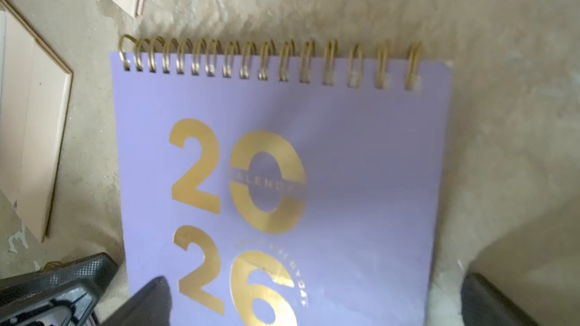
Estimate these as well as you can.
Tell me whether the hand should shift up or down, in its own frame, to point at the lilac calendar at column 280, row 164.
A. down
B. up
B
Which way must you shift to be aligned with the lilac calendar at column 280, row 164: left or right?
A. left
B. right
A
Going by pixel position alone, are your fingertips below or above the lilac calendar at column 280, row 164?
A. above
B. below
B
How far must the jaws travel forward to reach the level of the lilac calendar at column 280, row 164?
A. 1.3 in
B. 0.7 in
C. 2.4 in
A
